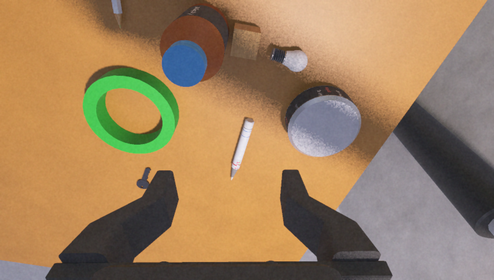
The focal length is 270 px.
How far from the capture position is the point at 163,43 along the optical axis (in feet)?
0.668

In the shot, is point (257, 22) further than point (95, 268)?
Yes

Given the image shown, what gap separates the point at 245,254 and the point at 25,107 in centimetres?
42.0

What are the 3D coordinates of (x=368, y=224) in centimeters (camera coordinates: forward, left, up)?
(78.2, -36.0, -25.0)

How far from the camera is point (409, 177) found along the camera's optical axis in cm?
67.9

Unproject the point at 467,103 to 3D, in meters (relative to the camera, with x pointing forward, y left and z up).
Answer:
(0.570, -0.475, 0.078)

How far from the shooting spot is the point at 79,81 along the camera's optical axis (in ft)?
1.024

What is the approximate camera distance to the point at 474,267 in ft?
1.586

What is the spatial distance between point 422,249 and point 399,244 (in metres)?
0.067

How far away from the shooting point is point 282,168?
387mm

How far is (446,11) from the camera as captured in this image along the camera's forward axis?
268 mm

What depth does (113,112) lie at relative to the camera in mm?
335

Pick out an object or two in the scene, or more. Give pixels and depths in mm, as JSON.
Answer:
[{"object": "cube", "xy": [245, 41], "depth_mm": 260}, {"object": "key", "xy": [144, 179], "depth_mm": 398}, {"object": "can", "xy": [322, 121], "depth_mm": 302}, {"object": "marker", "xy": [241, 145], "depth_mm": 350}, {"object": "bottle", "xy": [194, 45], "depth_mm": 186}, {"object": "bulb", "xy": [290, 59], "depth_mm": 277}]

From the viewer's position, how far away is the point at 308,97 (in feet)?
0.973

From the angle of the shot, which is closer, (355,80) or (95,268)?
(95,268)

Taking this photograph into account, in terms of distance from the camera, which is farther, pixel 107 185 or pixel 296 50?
pixel 107 185

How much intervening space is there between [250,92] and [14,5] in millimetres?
256

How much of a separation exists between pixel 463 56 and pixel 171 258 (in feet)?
2.545
